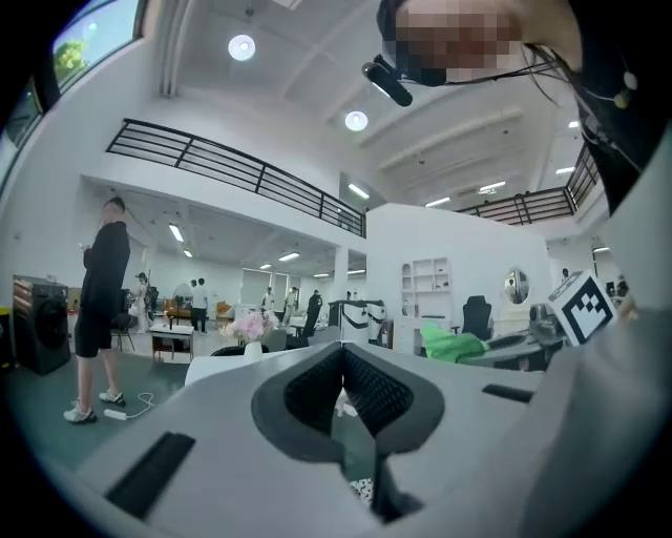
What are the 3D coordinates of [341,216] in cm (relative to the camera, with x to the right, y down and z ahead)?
(9.5, -128.8, 397.8)

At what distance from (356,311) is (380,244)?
195.2cm

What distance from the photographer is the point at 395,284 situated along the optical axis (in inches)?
131.50

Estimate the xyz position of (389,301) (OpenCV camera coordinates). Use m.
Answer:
(1.131, 0.765, 3.380)

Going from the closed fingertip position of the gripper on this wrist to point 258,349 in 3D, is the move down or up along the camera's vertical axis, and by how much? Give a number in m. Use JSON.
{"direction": "down", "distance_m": 0.239}

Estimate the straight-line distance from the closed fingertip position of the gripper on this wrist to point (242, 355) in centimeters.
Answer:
97.4

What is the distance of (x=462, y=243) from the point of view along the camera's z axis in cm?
250.8

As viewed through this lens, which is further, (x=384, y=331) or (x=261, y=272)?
(x=261, y=272)

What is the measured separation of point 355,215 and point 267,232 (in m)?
2.574

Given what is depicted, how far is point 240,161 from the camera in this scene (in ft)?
7.759

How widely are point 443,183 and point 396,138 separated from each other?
3.043m

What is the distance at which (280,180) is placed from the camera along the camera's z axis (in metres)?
2.873

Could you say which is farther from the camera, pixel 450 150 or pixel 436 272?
pixel 450 150

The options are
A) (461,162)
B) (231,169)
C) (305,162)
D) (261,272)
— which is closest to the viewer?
(231,169)

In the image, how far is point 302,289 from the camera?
284.91 inches

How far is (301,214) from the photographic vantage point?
3.010 m

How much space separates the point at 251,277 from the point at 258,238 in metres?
3.450

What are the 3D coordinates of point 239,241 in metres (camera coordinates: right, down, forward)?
(-2.601, -0.679, 3.774)

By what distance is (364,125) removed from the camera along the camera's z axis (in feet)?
9.324

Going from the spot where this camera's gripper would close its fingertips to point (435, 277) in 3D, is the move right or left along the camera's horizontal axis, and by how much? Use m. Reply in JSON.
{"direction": "right", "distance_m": 1.825}

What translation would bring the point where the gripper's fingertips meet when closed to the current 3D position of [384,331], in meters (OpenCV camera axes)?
(0.882, 1.185, 2.716)

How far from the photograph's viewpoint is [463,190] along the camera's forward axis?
544.1cm

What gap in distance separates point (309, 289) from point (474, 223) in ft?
22.045

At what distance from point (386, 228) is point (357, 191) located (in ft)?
10.452

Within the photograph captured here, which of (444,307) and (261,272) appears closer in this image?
(444,307)

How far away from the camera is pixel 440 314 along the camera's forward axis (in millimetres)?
2573

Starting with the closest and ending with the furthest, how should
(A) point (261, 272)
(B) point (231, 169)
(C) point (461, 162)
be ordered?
1. (B) point (231, 169)
2. (C) point (461, 162)
3. (A) point (261, 272)
